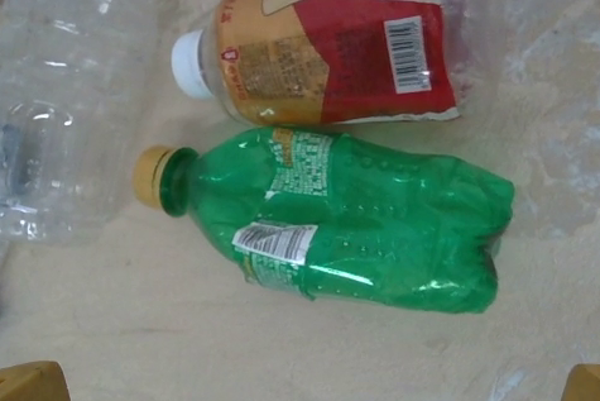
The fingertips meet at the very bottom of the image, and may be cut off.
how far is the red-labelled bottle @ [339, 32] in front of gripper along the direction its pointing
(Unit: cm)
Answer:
10.6 cm
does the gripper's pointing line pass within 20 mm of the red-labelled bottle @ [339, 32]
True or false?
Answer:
false
